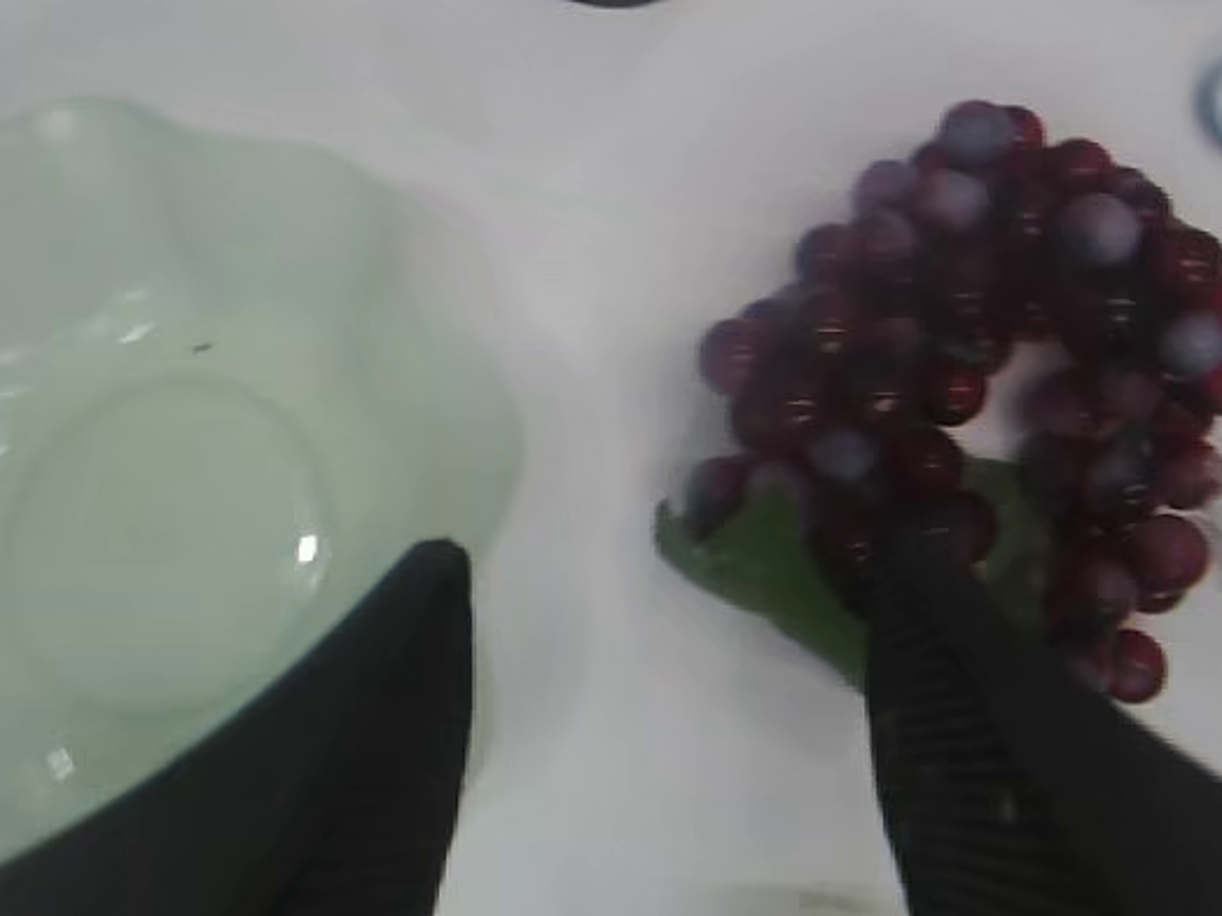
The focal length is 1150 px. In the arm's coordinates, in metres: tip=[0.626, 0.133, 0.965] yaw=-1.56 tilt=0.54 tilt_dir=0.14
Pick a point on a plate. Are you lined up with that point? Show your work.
Plate: pixel (190, 412)
Where the gripper would land: (706, 562)
Offset right in the image: about -0.150 m
Offset up in the image: about 0.038 m
Image right, in the arm's axes = (cos(yaw), sin(yaw)) = (cos(-1.56), sin(-1.56)) = (0.011, -1.000)
Image up, in the arm's axes = (-sin(yaw), cos(yaw)) = (1.000, 0.011)
Move = offset right * image right + offset up * image up = -0.150 * (0.011, -1.000) + 0.038 * (1.000, 0.011) = (0.036, 0.150) m
Target = tip + move = (0.626, 0.133) + (0.036, 0.150) = (0.662, 0.283) m
Distance to move = sqrt(0.036^2 + 0.150^2) = 0.154 m
Lined up (within 0.02 m)? 0.154 >= 0.02, so no
